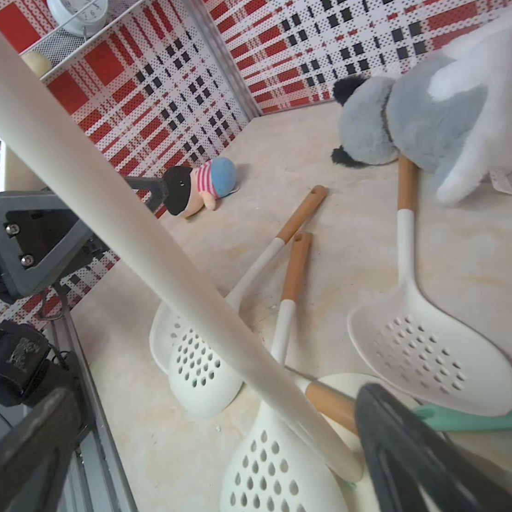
[request] So how far away from us is the wooden handle at (316, 196) in this picture?
Options: 96.9 cm | 46.9 cm | 200.2 cm
[reply] 46.9 cm
[request] Left or right: which way must the jaws travel to line up with the wooden handle at (316, 196)?
Options: left | right
[reply] right
